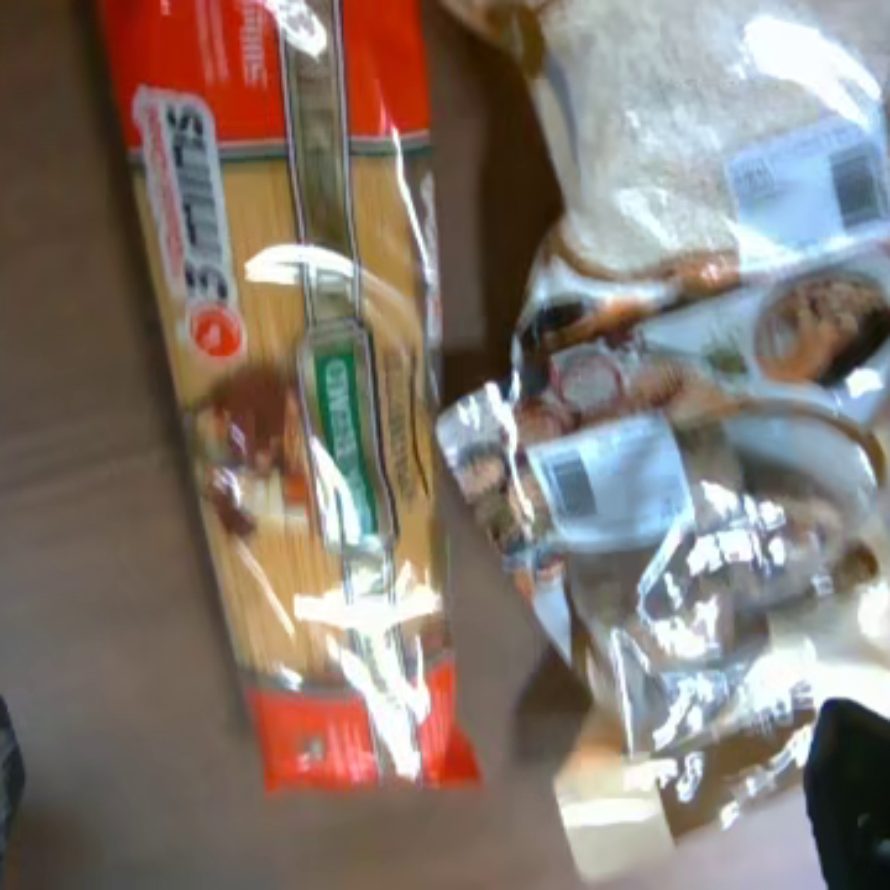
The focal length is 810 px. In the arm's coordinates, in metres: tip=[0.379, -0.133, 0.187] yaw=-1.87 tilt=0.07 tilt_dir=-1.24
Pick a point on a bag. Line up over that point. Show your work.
Bag: at (270, 90)
Spot straight below the gripper: (386, 352)
Error right in the image ~ -0.031 m
Error up in the image ~ 0.075 m
Image right, in the arm's axes = (cos(yaw), sin(yaw)) = (cos(-1.87), sin(-1.87)) = (-0.295, -0.956)
Image up, in the arm's axes = (-sin(yaw), cos(yaw)) = (0.956, -0.295)
Move = error right * image right + error up * image up = -0.031 * (-0.295, -0.956) + 0.075 * (0.956, -0.295) = (0.081, 0.008) m
Target = tip + move = (0.379, -0.133) + (0.081, 0.008) = (0.460, -0.125) m
Distance to move = sqrt(0.081**2 + 0.008**2) = 0.081 m
Lined up to begin with (within 0.02 m)? 0.081 >= 0.02, so no
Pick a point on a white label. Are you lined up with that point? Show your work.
White label: at (611, 470)
Spot straight below the gripper: (386, 352)
Error right in the image ~ 0.076 m
Error up in the image ~ -0.043 m
Image right, in the arm's axes = (cos(yaw), sin(yaw)) = (cos(-1.87), sin(-1.87)) = (-0.295, -0.956)
Image up, in the arm's axes = (-sin(yaw), cos(yaw)) = (0.956, -0.295)
Move = error right * image right + error up * image up = 0.076 * (-0.295, -0.956) + (-0.043) * (0.956, -0.295) = (-0.064, -0.060) m
Target = tip + move = (0.379, -0.133) + (-0.064, -0.060) = (0.315, -0.193) m
Distance to move = sqrt((-0.064)**2 + (-0.060)**2) = 0.088 m
Lined up (within 0.02 m)? 0.088 >= 0.02, so no
